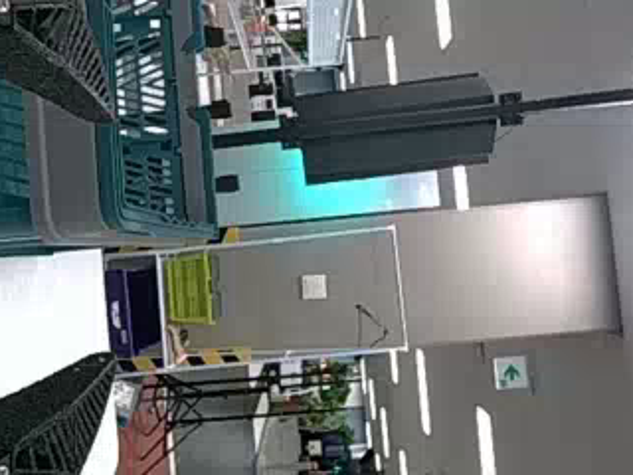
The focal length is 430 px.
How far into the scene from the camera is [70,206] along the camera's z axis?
26.9cm

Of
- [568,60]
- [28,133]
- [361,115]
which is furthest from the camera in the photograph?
[568,60]

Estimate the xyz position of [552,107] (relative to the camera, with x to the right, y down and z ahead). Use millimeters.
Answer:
(787, -434, 1484)

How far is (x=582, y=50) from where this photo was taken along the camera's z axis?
239.1 cm

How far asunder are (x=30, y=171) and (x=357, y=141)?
1308 mm

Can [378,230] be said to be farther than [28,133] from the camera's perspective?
Yes

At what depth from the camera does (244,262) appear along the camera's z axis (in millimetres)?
2205

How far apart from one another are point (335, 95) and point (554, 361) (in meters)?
2.140

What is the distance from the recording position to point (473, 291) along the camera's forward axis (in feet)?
7.217

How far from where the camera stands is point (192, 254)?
1.947 m

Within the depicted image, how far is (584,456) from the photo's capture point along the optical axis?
2.401 m

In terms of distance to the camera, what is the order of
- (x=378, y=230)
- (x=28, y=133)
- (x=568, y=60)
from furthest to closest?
(x=568, y=60), (x=378, y=230), (x=28, y=133)

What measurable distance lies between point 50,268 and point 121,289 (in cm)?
124.9

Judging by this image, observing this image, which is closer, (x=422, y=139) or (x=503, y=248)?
(x=422, y=139)

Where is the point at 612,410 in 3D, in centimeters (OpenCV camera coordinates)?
(146.7, 86.4, 223.2)

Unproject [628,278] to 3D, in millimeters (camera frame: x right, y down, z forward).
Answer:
(1468, 192, 2124)

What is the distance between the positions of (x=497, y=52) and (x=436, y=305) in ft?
6.792

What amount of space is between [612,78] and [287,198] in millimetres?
1705

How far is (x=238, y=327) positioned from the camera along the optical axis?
2219 millimetres

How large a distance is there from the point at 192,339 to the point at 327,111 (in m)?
1.402

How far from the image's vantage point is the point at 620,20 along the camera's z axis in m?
2.155

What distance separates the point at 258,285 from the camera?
2.205 meters

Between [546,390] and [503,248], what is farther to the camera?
[546,390]
